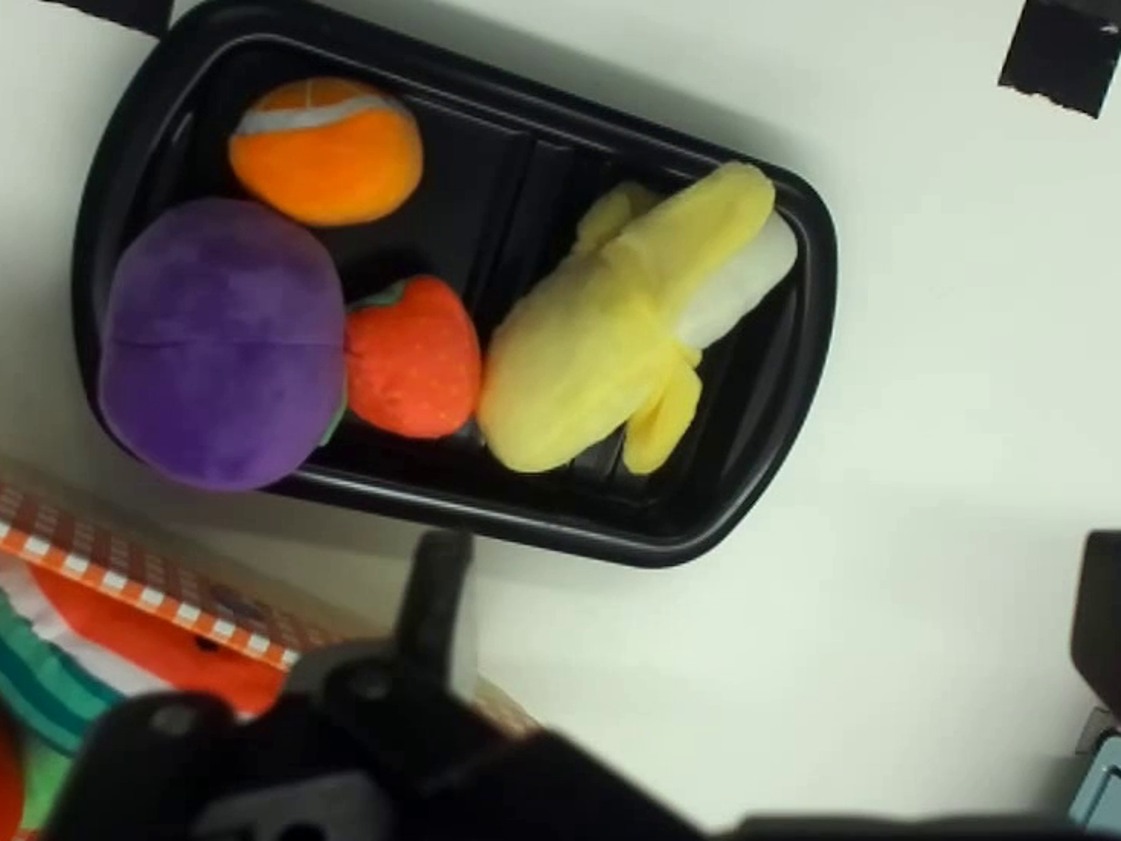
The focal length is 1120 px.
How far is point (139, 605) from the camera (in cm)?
29.3
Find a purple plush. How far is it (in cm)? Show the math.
Location: (221, 385)
Edge pixels: (221, 199), (221, 489)
Span in the image = 489 - 199 = 290 px
True span ≈ 8.3 cm
Distance from the camera = focal length * true span / span in the image = 1120 * 8.3 / 290 = 32.1 cm
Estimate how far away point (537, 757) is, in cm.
9.5
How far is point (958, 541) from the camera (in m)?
0.492
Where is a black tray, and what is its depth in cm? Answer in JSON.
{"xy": [526, 148], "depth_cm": 38.8}
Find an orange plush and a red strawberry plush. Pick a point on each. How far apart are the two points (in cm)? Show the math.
Orange plush: pixel (324, 148), depth ≈ 32.5 cm
Red strawberry plush: pixel (411, 335), depth ≈ 35.0 cm
Gap across the image ≈ 5.7 cm
Depth gap = 35.0 - 32.5 = 2.5 cm
Straight-line distance = sqrt(gap across the image^2 + depth gap^2) = sqrt(5.7^2 + 2.5^2) = 6.2 cm
